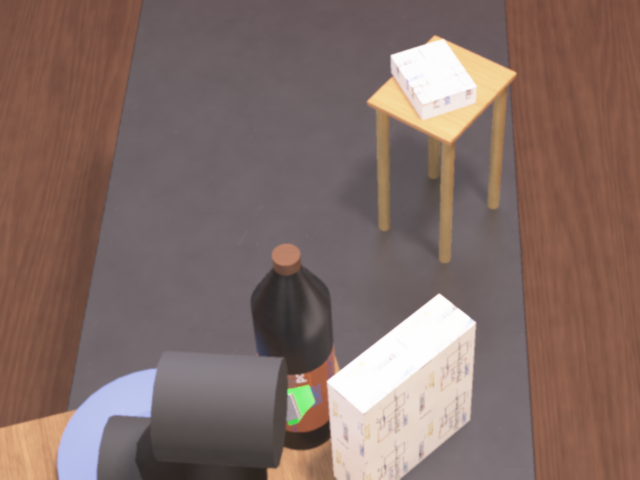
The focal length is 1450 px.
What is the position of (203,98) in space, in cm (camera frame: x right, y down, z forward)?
(-17.1, -20.8, 213.5)

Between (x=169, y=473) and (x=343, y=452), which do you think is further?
(x=343, y=452)

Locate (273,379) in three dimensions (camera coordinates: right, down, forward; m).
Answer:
(-0.034, 0.102, 1.061)

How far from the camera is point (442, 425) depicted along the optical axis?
169.9cm

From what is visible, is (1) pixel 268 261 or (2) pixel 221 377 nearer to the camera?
(2) pixel 221 377

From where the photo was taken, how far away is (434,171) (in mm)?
1998

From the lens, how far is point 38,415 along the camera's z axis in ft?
9.583

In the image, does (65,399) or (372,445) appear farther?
(65,399)

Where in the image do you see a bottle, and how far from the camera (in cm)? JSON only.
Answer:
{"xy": [297, 338], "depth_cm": 156.3}

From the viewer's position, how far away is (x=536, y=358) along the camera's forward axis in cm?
295.7

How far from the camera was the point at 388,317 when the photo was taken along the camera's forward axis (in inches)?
73.06

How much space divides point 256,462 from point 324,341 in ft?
1.739

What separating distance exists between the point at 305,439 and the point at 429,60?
0.482 m

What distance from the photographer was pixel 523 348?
181.5cm

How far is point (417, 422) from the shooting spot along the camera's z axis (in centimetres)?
164.3

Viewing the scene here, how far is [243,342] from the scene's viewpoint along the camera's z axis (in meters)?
1.840

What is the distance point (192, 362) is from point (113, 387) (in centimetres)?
72.9

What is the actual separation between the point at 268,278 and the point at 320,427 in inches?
9.61
